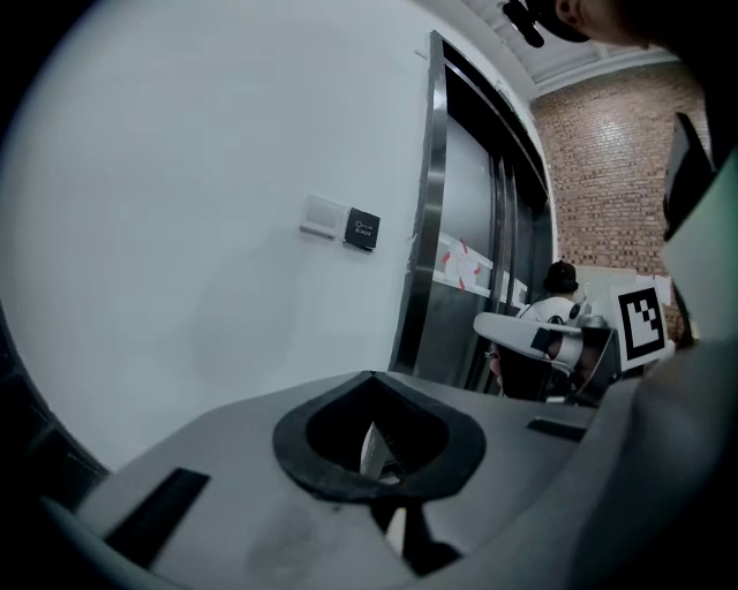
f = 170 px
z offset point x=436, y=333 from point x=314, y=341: 18.3 inches
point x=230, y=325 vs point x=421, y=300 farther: point x=421, y=300
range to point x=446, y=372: 37.9 inches
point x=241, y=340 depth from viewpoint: 13.0 inches
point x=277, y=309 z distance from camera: 14.3 inches
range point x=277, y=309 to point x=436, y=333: 30.5 inches
